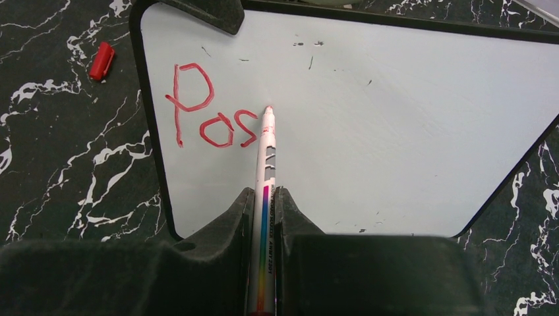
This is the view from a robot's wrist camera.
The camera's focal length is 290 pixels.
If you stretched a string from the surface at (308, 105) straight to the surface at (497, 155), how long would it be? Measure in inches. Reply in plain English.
The distance separating the surface at (308, 105) and the surface at (497, 155) is roughly 6.5 in.
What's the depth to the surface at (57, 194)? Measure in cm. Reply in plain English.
The surface at (57, 194) has a depth from the camera of 28.0 cm.
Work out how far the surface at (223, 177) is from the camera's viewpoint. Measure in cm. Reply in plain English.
Looking through the camera, the surface at (223, 177) is about 22.2 cm away.
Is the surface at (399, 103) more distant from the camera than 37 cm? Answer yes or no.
no
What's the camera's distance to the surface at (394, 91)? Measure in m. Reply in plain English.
The surface at (394, 91) sits 0.187 m from the camera.
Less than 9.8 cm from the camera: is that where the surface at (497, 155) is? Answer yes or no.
no
